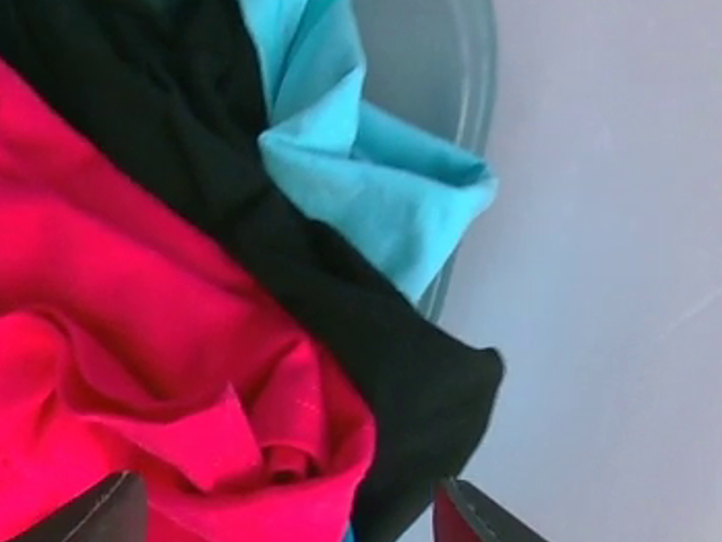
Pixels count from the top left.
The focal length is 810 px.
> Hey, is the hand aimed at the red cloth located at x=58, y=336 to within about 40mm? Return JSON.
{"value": false}
